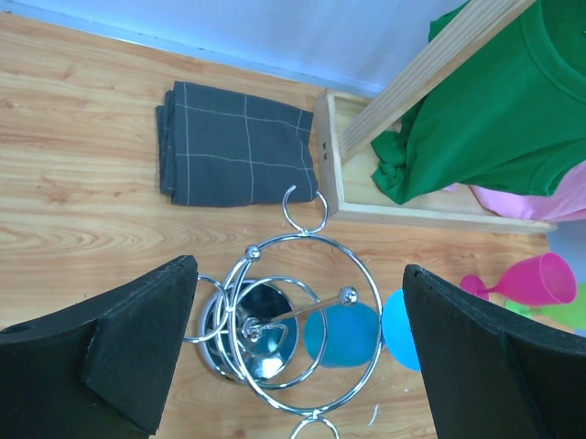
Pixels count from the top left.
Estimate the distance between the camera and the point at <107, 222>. 479 millimetres
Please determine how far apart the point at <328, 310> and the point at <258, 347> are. 120 millimetres
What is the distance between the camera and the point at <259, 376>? 476 millimetres
